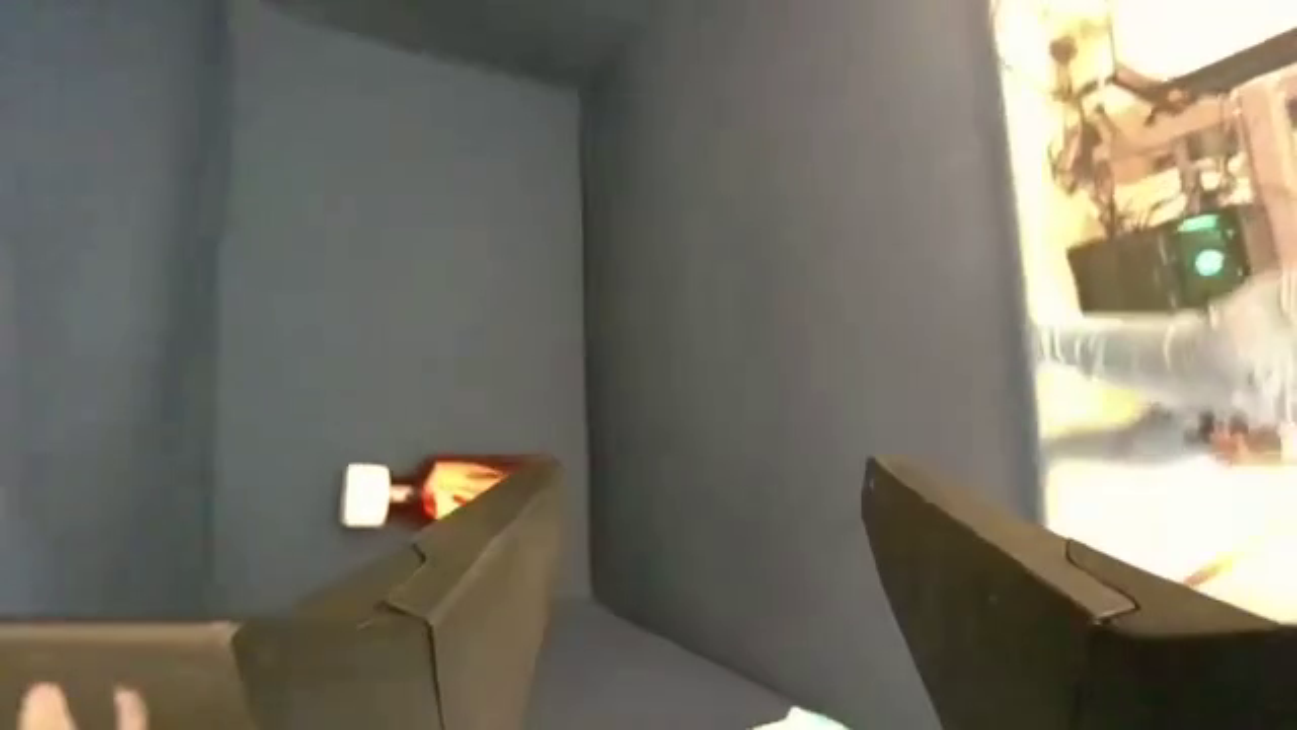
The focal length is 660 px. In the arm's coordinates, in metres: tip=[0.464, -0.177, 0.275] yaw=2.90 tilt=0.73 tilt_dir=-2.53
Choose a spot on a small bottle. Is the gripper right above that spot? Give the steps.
Small bottle: at (422, 487)
Where the gripper would land: (404, 476)
Gap right in the picture ~ 0.009 m
Gap up in the picture ~ -0.006 m
Picture right, in the arm's axes = (cos(yaw), sin(yaw)) = (cos(2.90), sin(2.90)) = (-0.971, 0.239)
Picture up, in the arm's axes = (-sin(yaw), cos(yaw)) = (-0.239, -0.971)
Move = gap right * picture right + gap up * picture up = 0.009 * (-0.971, 0.239) + (-0.006) * (-0.239, -0.971) = (-0.007, 0.008) m
Goal = tip + move = (0.464, -0.177) + (-0.007, 0.008) = (0.457, -0.169) m
Length of the move = sqrt((-0.007)**2 + 0.008**2) = 0.011 m
Lined up (within 0.02 m)? 0.011 < 0.02, so yes
